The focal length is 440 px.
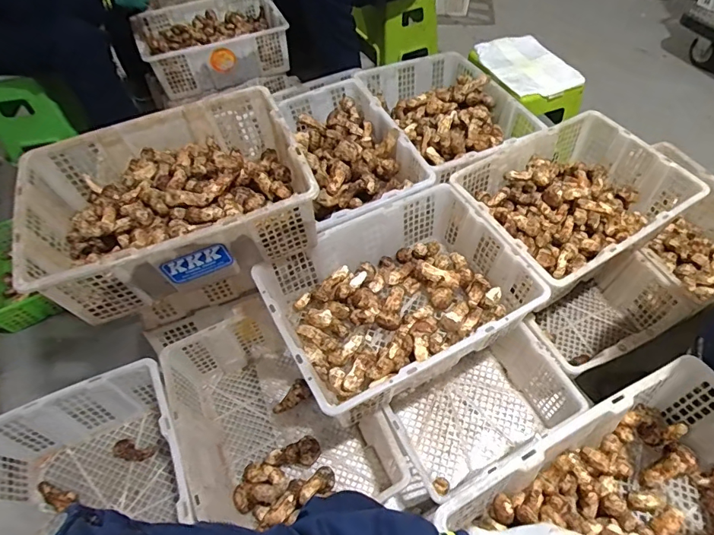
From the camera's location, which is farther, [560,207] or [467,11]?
[467,11]

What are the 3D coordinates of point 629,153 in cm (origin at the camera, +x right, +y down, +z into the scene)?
(69.6, -29.1, 108.3)

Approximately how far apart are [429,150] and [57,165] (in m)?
0.828

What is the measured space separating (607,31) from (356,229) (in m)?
2.042

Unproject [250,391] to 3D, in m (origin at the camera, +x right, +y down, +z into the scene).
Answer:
(-0.254, 0.301, 1.097)

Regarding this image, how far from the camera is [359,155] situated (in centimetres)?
110.7

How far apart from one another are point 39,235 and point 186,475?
1.607 feet

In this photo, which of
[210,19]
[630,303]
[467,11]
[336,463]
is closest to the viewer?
[336,463]

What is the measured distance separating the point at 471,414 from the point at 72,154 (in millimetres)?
1008

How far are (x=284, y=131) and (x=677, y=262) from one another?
3.564ft

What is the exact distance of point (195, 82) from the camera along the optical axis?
62.77 inches

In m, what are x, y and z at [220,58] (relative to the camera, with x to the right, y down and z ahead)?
(-0.460, -0.712, 1.553)

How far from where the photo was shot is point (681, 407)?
69.7 cm

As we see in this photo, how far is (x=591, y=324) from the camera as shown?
1.116 meters

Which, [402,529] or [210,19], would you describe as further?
[210,19]

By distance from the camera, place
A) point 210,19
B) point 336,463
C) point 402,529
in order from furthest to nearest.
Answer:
point 210,19 > point 336,463 > point 402,529

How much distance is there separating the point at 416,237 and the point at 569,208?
1.181ft

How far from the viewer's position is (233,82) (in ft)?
5.445

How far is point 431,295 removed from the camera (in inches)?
38.94

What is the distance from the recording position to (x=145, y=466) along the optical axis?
3.317ft

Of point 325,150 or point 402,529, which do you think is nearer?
point 402,529

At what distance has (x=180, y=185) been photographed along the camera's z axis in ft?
2.901

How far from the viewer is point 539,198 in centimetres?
100.2
